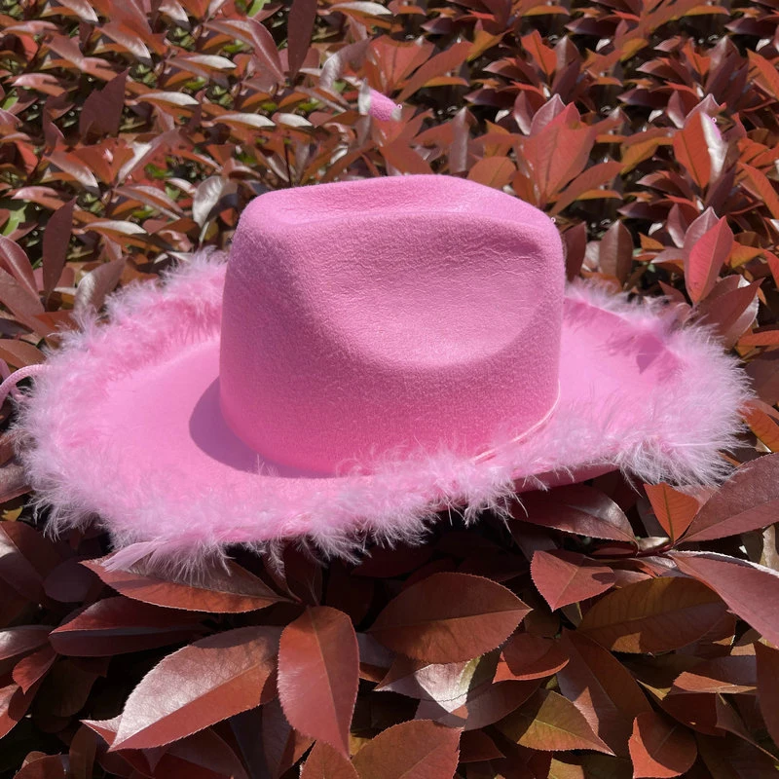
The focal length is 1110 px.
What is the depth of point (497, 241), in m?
0.61
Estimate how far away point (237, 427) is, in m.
0.64
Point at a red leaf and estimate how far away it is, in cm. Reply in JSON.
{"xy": [191, 596], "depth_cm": 54.1}
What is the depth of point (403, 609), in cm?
55.7
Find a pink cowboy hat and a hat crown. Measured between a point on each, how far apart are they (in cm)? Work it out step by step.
Pink cowboy hat: pixel (364, 381), depth ≈ 58.9 cm
Hat crown: pixel (389, 319), depth ≈ 60.4 cm
Gap across the image ≈ 3.6 cm
Depth gap = 60.4 − 58.9 = 1.5 cm
Distance = √(gap across the image² + depth gap²) = √(3.6² + 1.5²) = 3.9 cm
